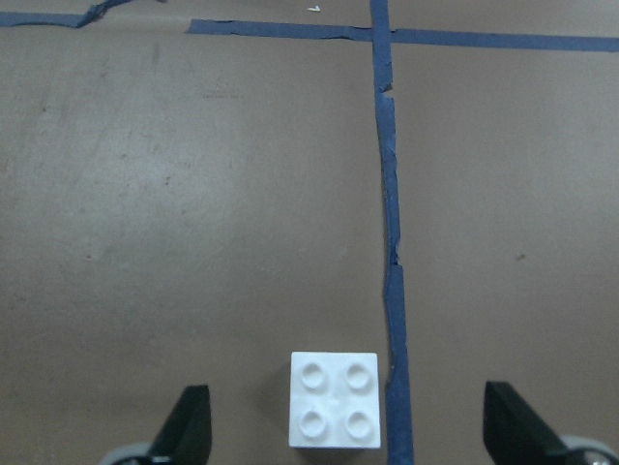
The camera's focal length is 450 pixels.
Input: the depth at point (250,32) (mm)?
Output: 246 mm
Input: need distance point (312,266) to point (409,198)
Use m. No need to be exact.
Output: 0.06 m
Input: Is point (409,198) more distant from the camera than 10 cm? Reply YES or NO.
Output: YES
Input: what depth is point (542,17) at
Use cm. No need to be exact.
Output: 26 cm
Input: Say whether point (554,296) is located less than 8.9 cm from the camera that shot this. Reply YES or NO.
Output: NO
